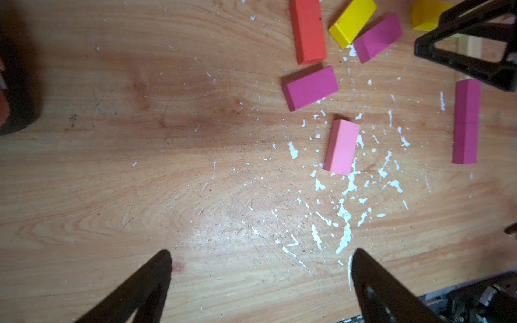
The gripper, to aim squarely at the orange block seen at [311, 21], must move in the image up.
You point straight at the magenta block seen at [315, 86] after moving 60 millimeters right and 62 millimeters up.
To center the yellow block seen at [352, 20] on the tool axis, the gripper moves 105 millimeters right and 124 millimeters up.
Aligning the TCP with the light pink block seen at [340, 149] requires a shift to the right.
The forward distance from the fingertips along the approach axis to the yellow block seen at [352, 20] is 187 millimeters.
From the hand's current position, the orange block seen at [311, 21] is to the right.
